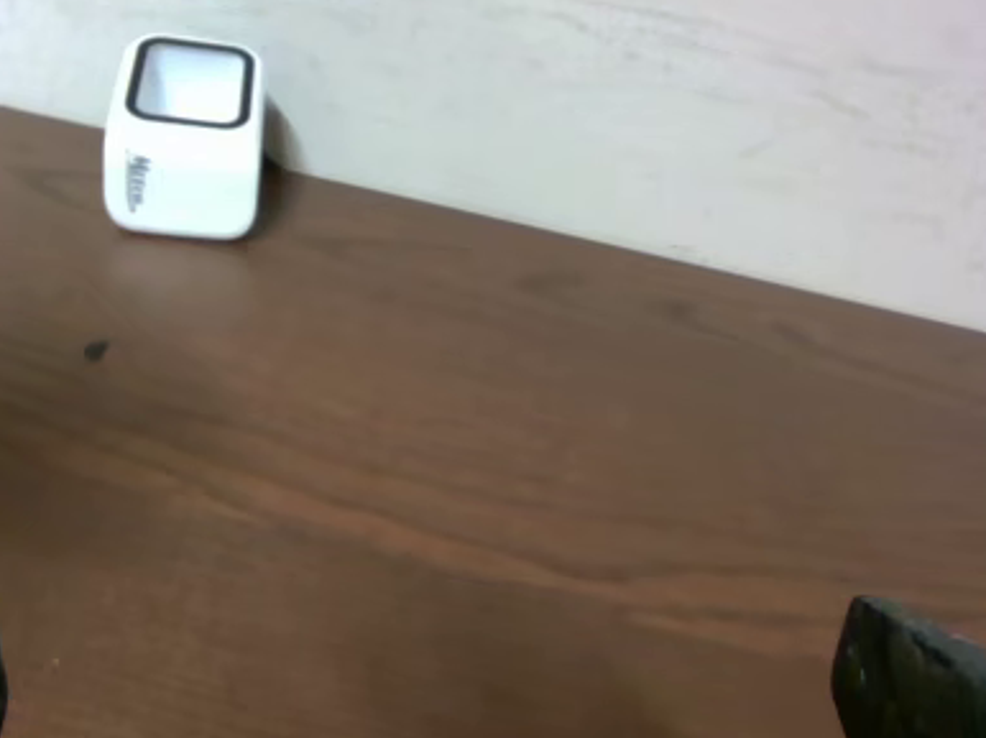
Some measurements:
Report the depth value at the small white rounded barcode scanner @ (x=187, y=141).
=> 0.467 m
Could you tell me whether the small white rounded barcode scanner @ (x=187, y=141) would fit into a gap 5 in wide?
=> yes
